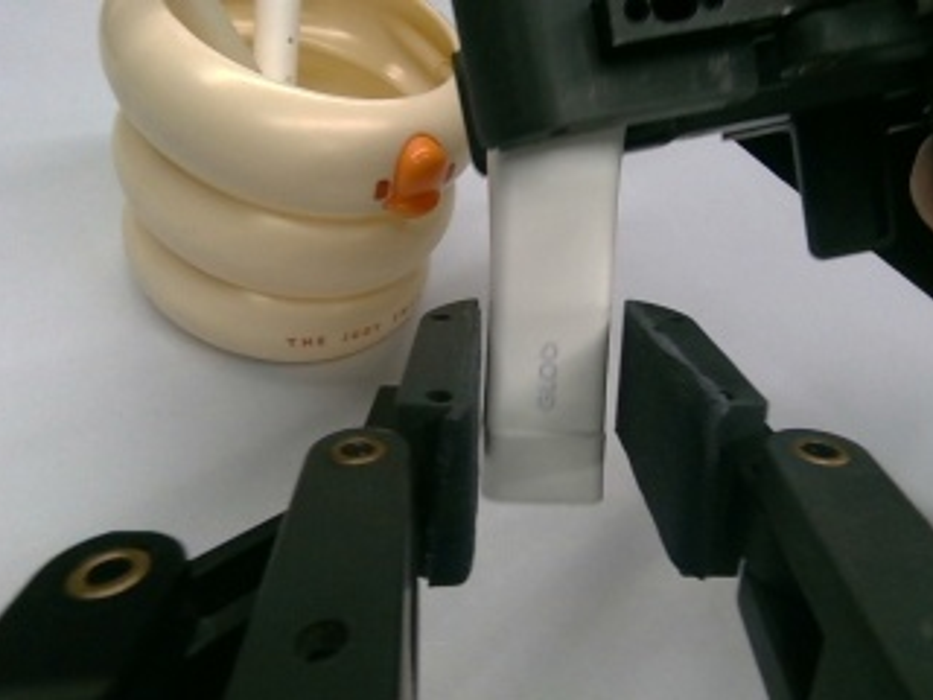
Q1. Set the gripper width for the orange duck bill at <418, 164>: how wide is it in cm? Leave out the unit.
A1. 1.2

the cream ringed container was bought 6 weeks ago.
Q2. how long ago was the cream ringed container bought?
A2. it was bought 6 weeks ago.

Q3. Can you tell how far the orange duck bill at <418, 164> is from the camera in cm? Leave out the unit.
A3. 15.8

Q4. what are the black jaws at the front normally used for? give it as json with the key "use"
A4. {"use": "gripping and holding objects"}

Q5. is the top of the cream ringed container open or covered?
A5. the top of the cream container is open.

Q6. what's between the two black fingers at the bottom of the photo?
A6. a white piece marked gloo

